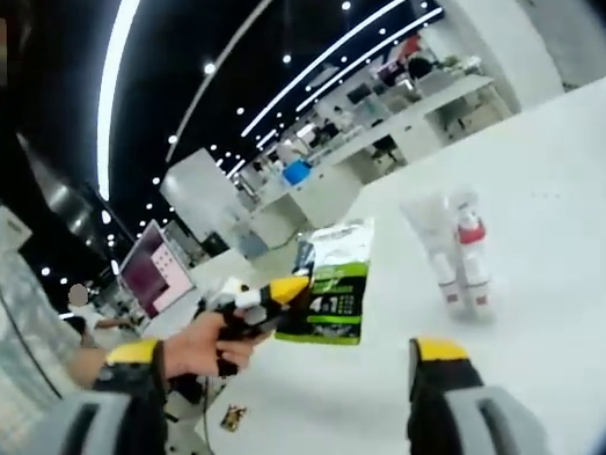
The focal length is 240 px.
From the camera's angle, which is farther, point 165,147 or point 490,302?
point 165,147

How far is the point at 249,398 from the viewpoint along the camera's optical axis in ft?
1.326

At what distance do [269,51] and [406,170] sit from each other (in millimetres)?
3660

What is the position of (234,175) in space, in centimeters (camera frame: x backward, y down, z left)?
(-502.0, -113.6, 146.3)

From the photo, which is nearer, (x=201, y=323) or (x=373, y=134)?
(x=201, y=323)

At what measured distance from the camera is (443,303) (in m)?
0.330

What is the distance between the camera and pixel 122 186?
3589 millimetres

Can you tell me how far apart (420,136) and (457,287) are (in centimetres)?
209.7

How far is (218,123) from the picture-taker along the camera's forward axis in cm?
449.6

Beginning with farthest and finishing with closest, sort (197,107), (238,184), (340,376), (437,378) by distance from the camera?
(238,184), (197,107), (340,376), (437,378)

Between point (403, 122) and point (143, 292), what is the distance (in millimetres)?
2468

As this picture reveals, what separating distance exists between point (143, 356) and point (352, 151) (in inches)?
110.03

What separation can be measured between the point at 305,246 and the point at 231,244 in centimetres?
439.7

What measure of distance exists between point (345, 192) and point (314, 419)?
2612mm

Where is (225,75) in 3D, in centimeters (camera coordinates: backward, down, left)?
(-321.7, -246.7, 120.1)

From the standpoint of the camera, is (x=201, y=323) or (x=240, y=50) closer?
(x=201, y=323)

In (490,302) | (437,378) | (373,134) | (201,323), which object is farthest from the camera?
(373,134)

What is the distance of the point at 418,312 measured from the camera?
35.4cm

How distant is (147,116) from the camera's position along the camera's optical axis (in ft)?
8.680

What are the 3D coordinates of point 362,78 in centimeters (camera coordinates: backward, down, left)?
(-476.3, -347.1, -142.3)

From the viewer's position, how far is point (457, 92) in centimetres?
171.9

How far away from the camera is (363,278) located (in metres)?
0.250

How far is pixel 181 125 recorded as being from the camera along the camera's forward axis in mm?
3309
